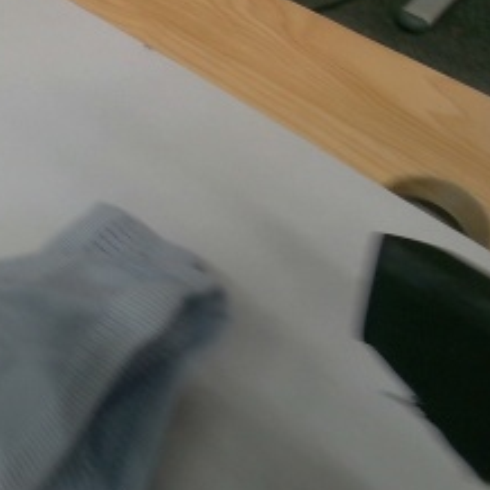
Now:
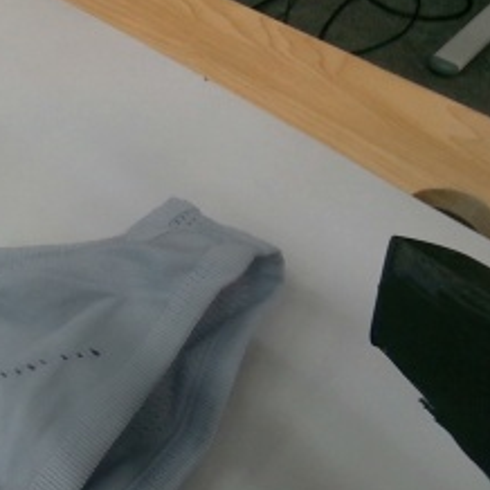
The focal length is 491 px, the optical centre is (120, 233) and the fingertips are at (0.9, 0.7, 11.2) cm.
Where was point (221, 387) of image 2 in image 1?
[144, 451]
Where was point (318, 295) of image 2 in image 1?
[276, 318]
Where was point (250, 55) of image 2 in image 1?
[203, 15]
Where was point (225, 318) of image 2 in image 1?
[161, 362]
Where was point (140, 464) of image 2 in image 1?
out of view
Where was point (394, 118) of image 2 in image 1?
[367, 90]
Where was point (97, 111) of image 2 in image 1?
[18, 90]
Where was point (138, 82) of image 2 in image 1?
[68, 52]
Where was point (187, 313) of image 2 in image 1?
[97, 377]
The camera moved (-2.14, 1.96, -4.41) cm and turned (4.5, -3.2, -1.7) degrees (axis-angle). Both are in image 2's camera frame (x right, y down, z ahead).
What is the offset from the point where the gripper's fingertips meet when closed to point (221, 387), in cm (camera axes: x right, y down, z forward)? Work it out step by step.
In image 1: (144, 451)
Lens distortion: small
Without the rotation = (144, 451) rotated by (-4.5, 3.2, 1.7) degrees = (166, 501)
Shift in y = 501 - 387 = 114 px
Pixels from centre = 501 - 233 = 268 px
Depth = (focal length × move down - pixels from centre × move ahead) / shift = (491 × 1.96 - 268 × (-4.41)) / 114 = (962.36 - (-1181.88)) / 114 = 2144.24 / 114 = 18.8 cm
Right of the camera = (x - centre x) × depth / focal length = (221 - 120) × 18.8 / 491 = 3.9 cm
Down from the camera = (y - centre y) × depth / focal length = (387 - 233) × 18.8 / 491 = 5.9 cm
Offset = (right, down, depth) - fingertips = (3.9, 5.9, 18.8) - (0.9, 0.7, 11.2) = (3.0, 5.2, 7.6) cm
Between the fingers? no
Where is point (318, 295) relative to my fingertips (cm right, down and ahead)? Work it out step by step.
In image 1: (276, 318)
Lens distortion: small
Without the rotation = (276, 318) rotated by (-4.5, 3.2, 1.7) degrees = (307, 366)
Shift in y = 366 - 295 = 71 px
Pixels from centre = 366 - 233 = 133 px
Depth = (focal length × move down - pixels from centre × move ahead) / shift = (491 × 1.96 - 133 × (-4.41)) / 71 = (962.36 - (-586.53)) / 71 = 1548.89 / 71 = 21.8 cm
Right of the camera = (x - centre x) × depth / focal length = (318 - 120) × 21.8 / 491 = 8.8 cm
Down from the camera = (y - centre y) × depth / focal length = (295 - 233) × 21.8 / 491 = 2.8 cm
Offset = (right, down, depth) - fingertips = (8.8, 2.8, 21.8) - (0.9, 0.7, 11.2) = (7.9, 2.1, 10.6) cm
Between the fingers? no
